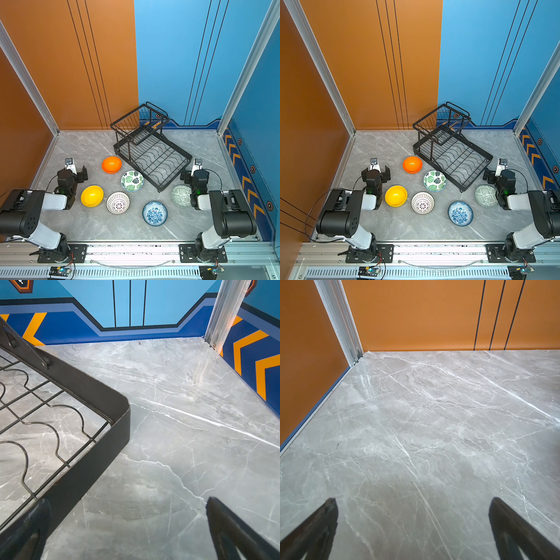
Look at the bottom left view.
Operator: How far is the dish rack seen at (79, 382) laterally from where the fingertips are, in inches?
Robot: left 2.4
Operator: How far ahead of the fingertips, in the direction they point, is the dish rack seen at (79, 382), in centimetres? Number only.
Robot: 12.7
